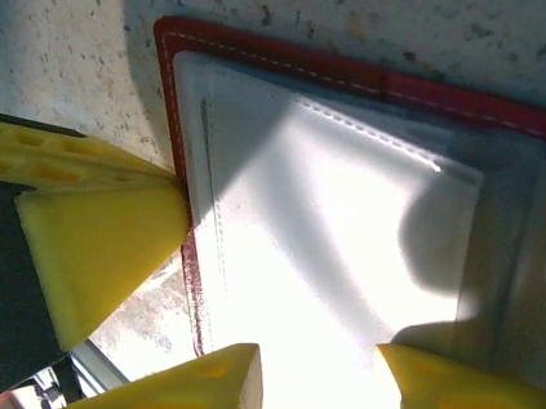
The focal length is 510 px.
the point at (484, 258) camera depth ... 7.0 centimeters
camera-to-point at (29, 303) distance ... 10.2 centimeters
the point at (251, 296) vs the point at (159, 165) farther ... The point at (159, 165)
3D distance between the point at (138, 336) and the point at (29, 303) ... 12.2 centimeters
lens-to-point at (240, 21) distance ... 9.4 centimeters
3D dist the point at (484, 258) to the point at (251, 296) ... 6.1 centimeters
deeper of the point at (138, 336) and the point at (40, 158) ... The point at (138, 336)
